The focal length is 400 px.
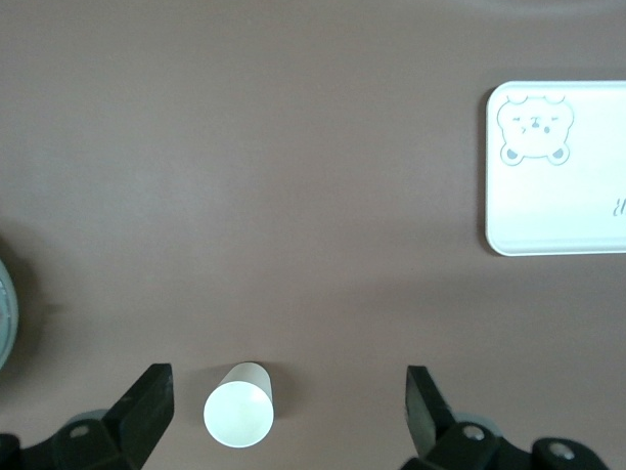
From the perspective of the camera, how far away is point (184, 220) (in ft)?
1.643

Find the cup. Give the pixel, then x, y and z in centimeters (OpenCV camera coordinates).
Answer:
(239, 420), at (-8.0, 20.3, 43.2)

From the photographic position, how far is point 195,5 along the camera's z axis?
48.5 centimetres

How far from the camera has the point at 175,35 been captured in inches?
19.13

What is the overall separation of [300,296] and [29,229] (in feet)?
1.150

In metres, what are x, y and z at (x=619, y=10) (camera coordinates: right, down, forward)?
(0.392, -0.287, 0.506)

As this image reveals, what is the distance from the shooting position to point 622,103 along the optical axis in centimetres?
51.2

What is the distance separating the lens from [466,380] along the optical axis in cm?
52.9

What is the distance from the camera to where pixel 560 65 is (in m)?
0.507

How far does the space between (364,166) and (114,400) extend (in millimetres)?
445

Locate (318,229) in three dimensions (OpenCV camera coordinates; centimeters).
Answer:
(0.7, -0.6, 50.8)

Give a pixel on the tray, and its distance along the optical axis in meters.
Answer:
(561, 169), 0.515 meters

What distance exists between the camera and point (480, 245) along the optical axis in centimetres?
51.8

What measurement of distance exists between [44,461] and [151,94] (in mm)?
470

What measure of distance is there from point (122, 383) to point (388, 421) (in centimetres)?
35.4

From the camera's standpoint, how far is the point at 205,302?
509 millimetres
